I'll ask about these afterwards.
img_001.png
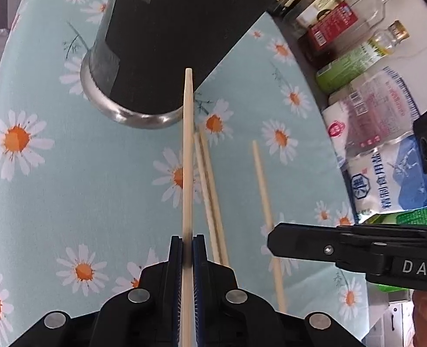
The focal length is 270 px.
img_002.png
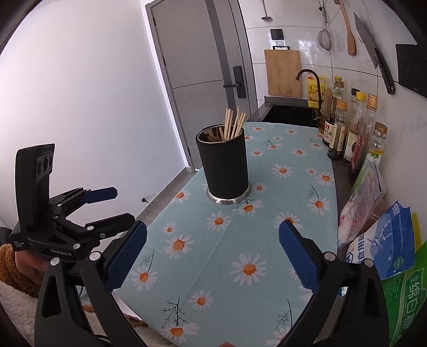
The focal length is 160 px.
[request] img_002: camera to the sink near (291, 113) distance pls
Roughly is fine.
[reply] 1.01 meters.
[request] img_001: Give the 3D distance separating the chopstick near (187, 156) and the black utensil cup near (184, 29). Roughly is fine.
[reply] 0.08 meters.
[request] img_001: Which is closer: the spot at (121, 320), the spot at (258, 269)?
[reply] The spot at (121, 320).
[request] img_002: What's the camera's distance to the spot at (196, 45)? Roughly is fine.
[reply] 1.08 meters.
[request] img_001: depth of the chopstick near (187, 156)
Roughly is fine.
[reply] 0.14 meters.
